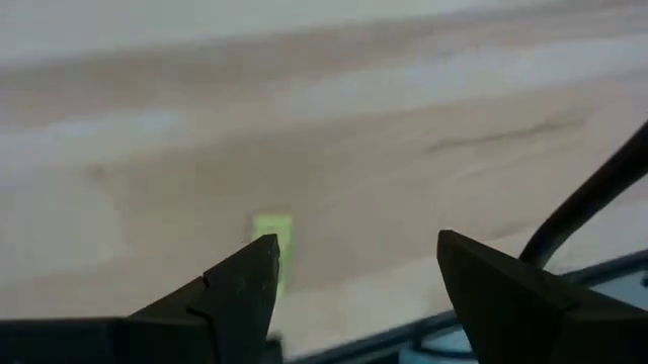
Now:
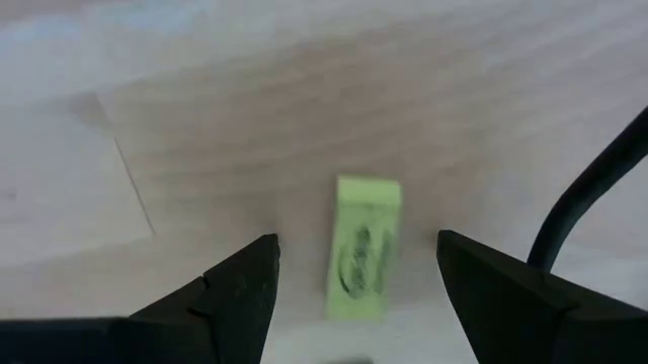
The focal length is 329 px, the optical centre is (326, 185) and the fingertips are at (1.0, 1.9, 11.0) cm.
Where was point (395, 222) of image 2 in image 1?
[289, 240]
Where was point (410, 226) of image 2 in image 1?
[299, 242]
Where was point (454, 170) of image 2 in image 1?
[320, 208]
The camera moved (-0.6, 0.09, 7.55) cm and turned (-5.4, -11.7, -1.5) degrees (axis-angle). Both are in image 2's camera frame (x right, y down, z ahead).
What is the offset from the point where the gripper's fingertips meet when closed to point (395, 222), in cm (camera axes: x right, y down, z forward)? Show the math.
Match in image 1: (289, 240)
Lens distortion: small
Corrected for the turn = (289, 240) rotated by (5.4, 11.7, 1.5) degrees = (355, 208)
Disparity in x = 355 - 395 = -40 px
Pixels from centre = 355 - 326 = 29 px
Depth = (focal length · move right - pixels from centre · move ahead) / disparity = (329 · (-0.6) - 29 · 7.55) / (-40) = (-197.4 - 218.95) / (-40) = -416.35 / (-40) = 10.4 cm
Right of the camera = (x - centre x) · depth / focal length = (395 - 326) · 10.4 / 329 = 2.2 cm
Down from the camera = (y - centre y) · depth / focal length = (222 - 185) · 10.4 / 329 = 1.2 cm
Offset = (right, down, depth) - fingertips = (2.2, 1.2, 10.4) - (1.0, 1.9, 11.0) = (1.2, -0.7, -0.6) cm
Between the fingers? yes
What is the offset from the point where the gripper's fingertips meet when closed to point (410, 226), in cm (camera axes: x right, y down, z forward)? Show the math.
Match in image 1: (299, 242)
Lens distortion: small
Corrected for the turn = (299, 242) rotated by (5.4, 11.7, 1.5) degrees = (365, 211)
Disparity in x = 365 - 410 = -45 px
Pixels from centre = 365 - 326 = 39 px
Depth = (focal length · move right - pixels from centre · move ahead) / disparity = (329 · (-0.6) - 39 · 7.55) / (-45) = (-197.4 - 294.45) / (-45) = -491.85 / (-45) = 10.9 cm
Right of the camera = (x - centre x) · depth / focal length = (410 - 326) · 10.9 / 329 = 2.8 cm
Down from the camera = (y - centre y) · depth / focal length = (226 - 185) · 10.9 / 329 = 1.4 cm
Offset = (right, down, depth) - fingertips = (2.8, 1.4, 10.9) - (1.0, 1.9, 11.0) = (1.8, -0.5, -0.1) cm
Between the fingers? yes
